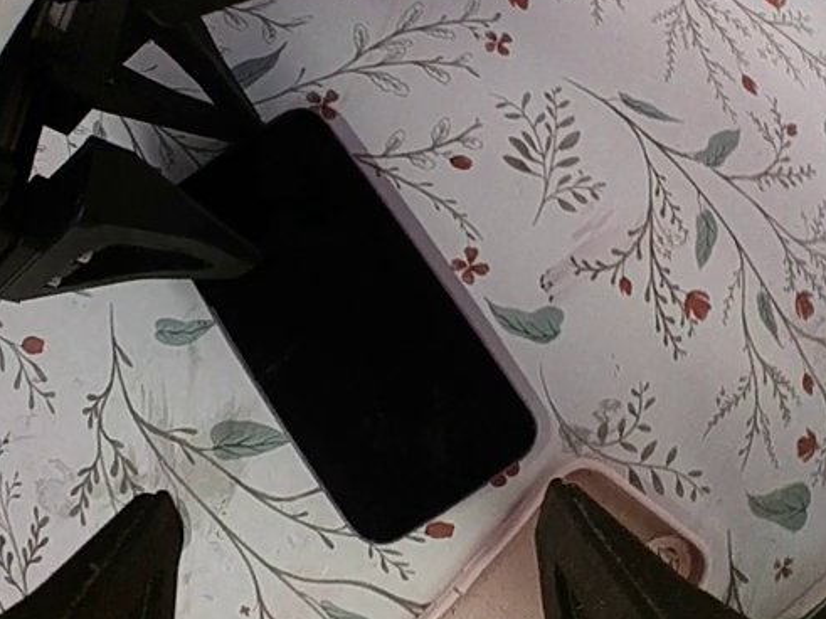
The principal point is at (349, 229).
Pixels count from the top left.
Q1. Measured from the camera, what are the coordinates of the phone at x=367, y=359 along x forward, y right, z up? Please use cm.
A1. [18.5, 0.6, -4.3]

